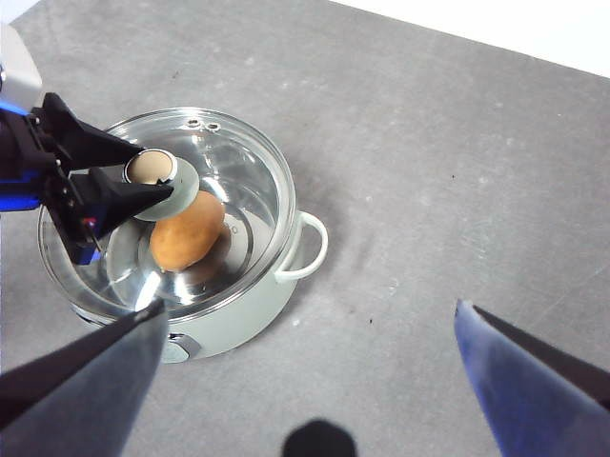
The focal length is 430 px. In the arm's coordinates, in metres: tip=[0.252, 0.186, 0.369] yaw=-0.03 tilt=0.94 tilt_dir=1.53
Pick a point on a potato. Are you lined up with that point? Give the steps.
Potato: pixel (183, 238)
Where the gripper would land, going straight down: (300, 445)
Gap right in the image ≈ -0.122 m
Gap up in the image ≈ 0.171 m
Image right, in the arm's axes = (cos(yaw), sin(yaw)) = (cos(-0.03), sin(-0.03)) = (1.000, -0.030)
Image up, in the arm's axes = (-sin(yaw), cos(yaw)) = (0.030, 1.000)
Move = gap right * image right + gap up * image up = -0.122 * (1.000, -0.030) + 0.171 * (0.030, 1.000) = (-0.117, 0.175) m
New position = tip + move = (0.252, 0.186) + (-0.117, 0.175) = (0.135, 0.361) m
Length of the move = sqrt((-0.117)^2 + 0.175^2) = 0.211 m
Lined up (within 0.02 m)? 0.211 >= 0.02, so no
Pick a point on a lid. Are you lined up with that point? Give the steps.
Lid: pixel (242, 168)
Where the gripper would land, going straight down: (300, 445)
Gap right in the image ≈ -0.072 m
Gap up in the image ≈ 0.257 m
Image right, in the arm's axes = (cos(yaw), sin(yaw)) = (cos(-0.03), sin(-0.03)) = (1.000, -0.030)
Image up, in the arm's axes = (-sin(yaw), cos(yaw)) = (0.030, 1.000)
Move = gap right * image right + gap up * image up = -0.072 * (1.000, -0.030) + 0.257 * (0.030, 1.000) = (-0.064, 0.259) m
New position = tip + move = (0.252, 0.186) + (-0.064, 0.259) = (0.188, 0.445) m
Length of the move = sqrt((-0.064)^2 + 0.259^2) = 0.267 m
Lined up (within 0.02 m)? 0.267 >= 0.02, so no
